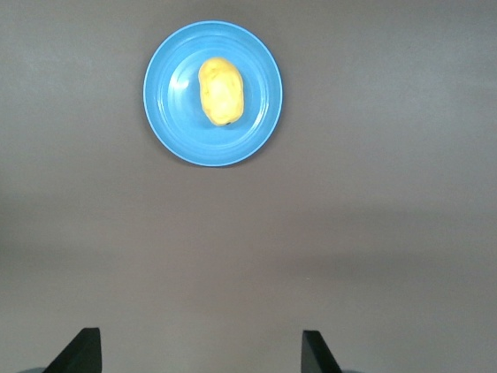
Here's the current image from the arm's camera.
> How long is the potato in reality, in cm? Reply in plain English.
8.9cm end to end.
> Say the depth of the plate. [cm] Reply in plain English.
Looks like 51.1cm.
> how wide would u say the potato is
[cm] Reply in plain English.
Around 5.9cm, I'd say.
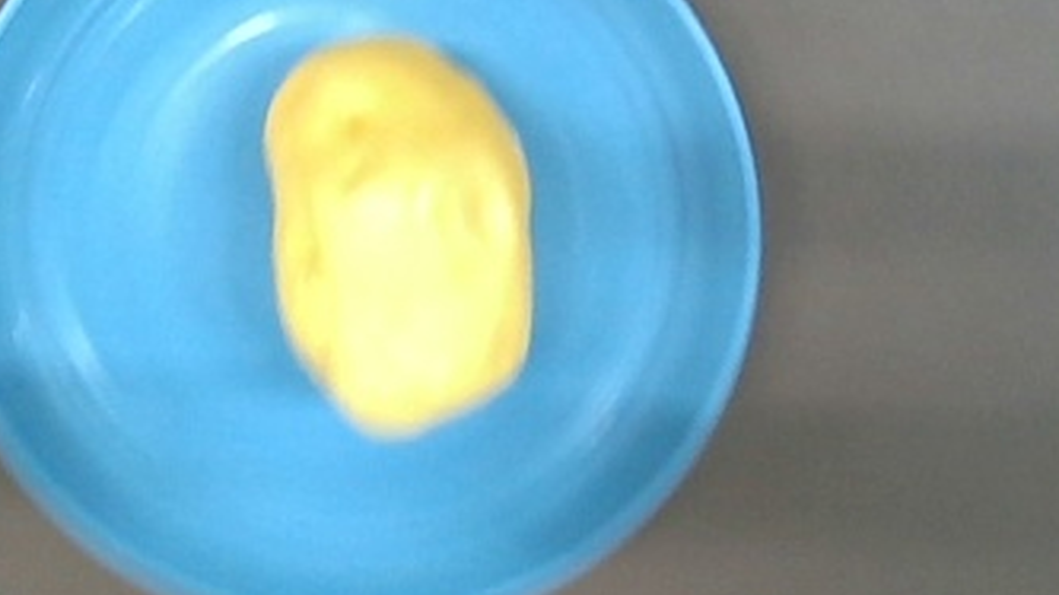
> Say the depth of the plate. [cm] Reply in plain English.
Looks like 31.5cm.
